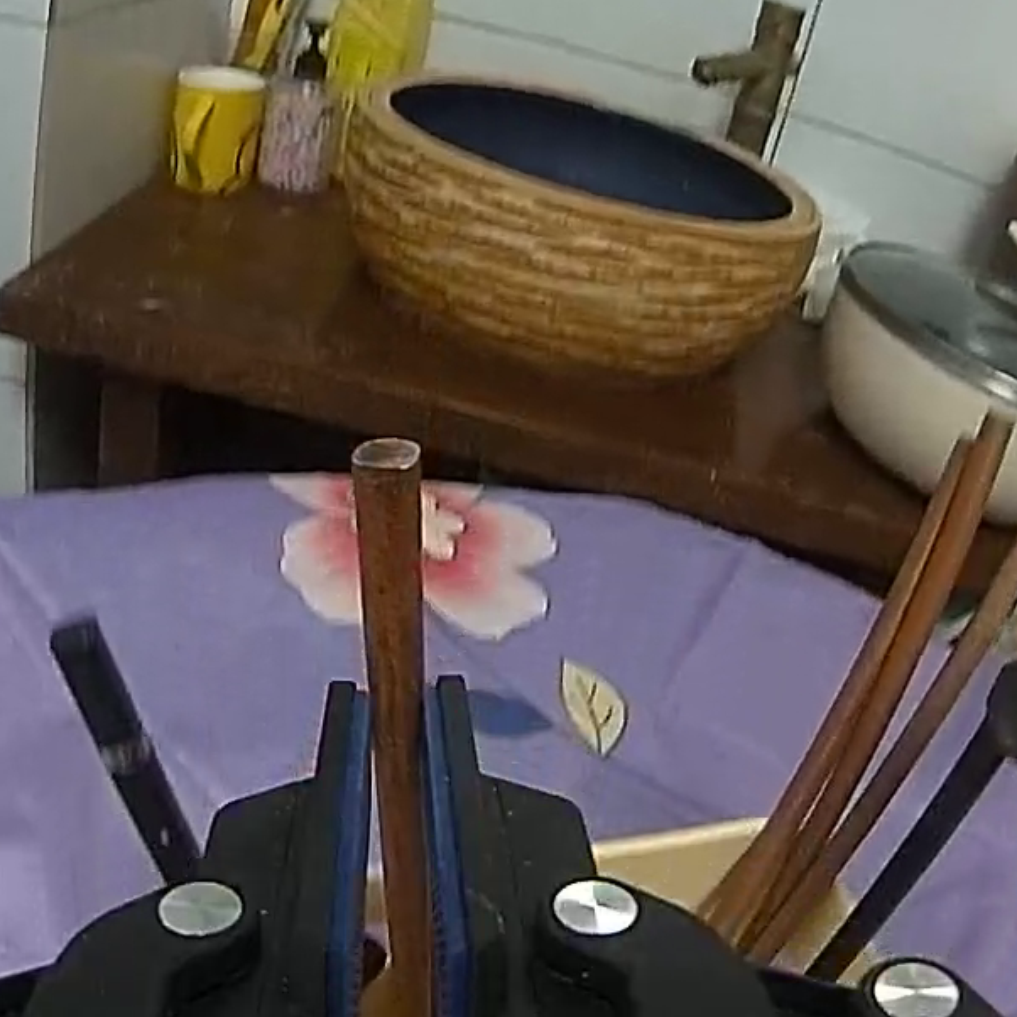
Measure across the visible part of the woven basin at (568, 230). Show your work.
True size ≈ 34.4 cm
Edges: (343, 162), (791, 302)
Apparent size = √((791 - 343)² + (302 - 162)²) = 469 px
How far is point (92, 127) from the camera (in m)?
0.793
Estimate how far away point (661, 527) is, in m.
0.598
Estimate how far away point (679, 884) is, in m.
0.217
